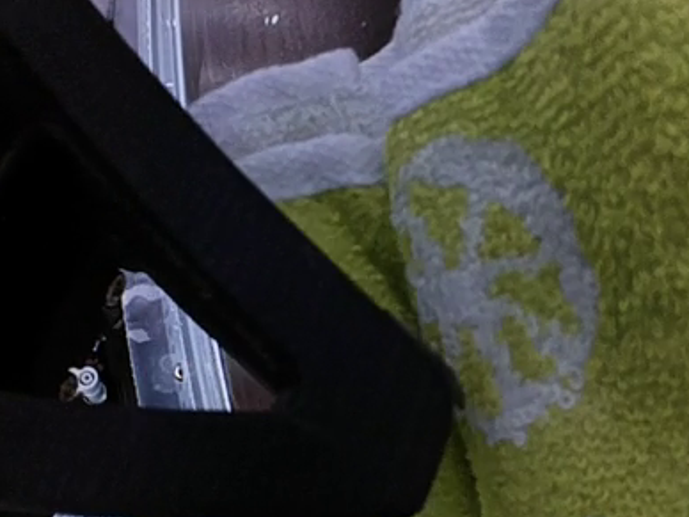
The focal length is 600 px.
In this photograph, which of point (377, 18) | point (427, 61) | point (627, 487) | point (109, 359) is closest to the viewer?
point (627, 487)

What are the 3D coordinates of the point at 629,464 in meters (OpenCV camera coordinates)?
(0.024, 0.018, 0.046)

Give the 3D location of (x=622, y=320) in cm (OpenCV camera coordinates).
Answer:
(2.3, 0.5, 4.7)

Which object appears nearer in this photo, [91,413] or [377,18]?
[91,413]

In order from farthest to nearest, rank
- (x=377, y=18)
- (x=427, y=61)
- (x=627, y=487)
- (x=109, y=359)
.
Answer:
1. (x=109, y=359)
2. (x=377, y=18)
3. (x=427, y=61)
4. (x=627, y=487)

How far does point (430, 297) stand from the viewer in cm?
6.6

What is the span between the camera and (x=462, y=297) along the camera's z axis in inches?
2.39

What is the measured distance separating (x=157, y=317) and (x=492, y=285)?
0.401 meters

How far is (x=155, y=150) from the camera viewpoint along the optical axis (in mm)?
58

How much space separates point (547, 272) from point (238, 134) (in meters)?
0.061

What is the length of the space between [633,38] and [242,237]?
39mm

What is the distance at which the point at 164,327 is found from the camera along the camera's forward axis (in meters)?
0.391

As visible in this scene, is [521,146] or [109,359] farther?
[109,359]

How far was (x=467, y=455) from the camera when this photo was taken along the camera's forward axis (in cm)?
6.7

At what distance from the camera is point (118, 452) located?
0.161 ft

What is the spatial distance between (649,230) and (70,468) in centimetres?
5.3

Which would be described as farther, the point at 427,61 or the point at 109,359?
the point at 109,359

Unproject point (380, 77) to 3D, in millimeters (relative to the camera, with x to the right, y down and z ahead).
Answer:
(4, -23, 75)

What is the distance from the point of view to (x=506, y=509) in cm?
5.7

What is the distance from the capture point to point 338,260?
0.085 metres

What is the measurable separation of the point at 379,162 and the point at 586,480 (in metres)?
0.045

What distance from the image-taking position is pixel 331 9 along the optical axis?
12.7 centimetres

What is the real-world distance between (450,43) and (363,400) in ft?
0.132
